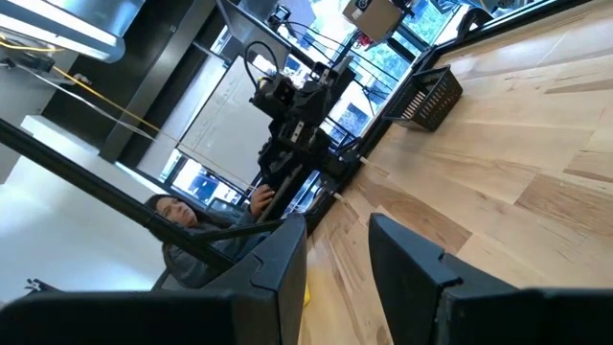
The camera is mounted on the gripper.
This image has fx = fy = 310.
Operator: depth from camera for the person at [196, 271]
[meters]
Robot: 1.32
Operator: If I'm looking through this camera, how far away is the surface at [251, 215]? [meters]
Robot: 1.25
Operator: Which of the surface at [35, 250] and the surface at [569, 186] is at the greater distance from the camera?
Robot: surface at [35, 250]
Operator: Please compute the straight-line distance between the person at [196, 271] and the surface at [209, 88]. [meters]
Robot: 2.25
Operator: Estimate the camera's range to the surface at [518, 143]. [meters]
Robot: 0.34
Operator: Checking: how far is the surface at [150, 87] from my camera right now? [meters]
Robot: 2.98
